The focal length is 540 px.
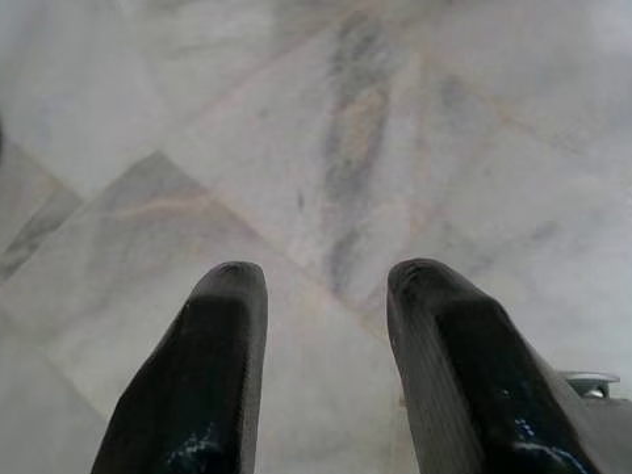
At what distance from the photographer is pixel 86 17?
85.5cm

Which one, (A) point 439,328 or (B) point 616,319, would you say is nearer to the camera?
(A) point 439,328

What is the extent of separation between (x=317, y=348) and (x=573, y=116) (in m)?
0.443

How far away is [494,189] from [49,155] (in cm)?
68.1

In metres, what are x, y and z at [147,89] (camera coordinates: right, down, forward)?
(-0.265, -0.232, 0.826)

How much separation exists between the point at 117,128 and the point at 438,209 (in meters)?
0.507

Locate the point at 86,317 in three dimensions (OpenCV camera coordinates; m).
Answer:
(-0.355, 0.124, 0.801)

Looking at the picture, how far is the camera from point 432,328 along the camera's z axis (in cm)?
7.3

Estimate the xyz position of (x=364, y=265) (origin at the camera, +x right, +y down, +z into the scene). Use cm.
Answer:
(6.3, 3.8, 69.7)

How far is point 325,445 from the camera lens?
662 mm

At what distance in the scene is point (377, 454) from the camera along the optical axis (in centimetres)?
65.0

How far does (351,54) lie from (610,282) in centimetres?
45.5

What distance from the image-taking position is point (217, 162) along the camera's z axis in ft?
2.550

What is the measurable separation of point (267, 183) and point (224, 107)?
14.7 cm

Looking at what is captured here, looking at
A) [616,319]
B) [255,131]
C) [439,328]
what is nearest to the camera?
[439,328]

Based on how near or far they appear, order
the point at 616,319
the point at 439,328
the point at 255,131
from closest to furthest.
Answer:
the point at 439,328 < the point at 616,319 < the point at 255,131

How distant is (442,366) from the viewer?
0.070m

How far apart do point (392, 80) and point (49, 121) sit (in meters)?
0.551

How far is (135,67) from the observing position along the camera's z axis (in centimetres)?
83.5

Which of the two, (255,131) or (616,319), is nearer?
(616,319)

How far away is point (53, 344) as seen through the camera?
80.7 centimetres

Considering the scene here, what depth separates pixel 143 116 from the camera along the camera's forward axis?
820 mm
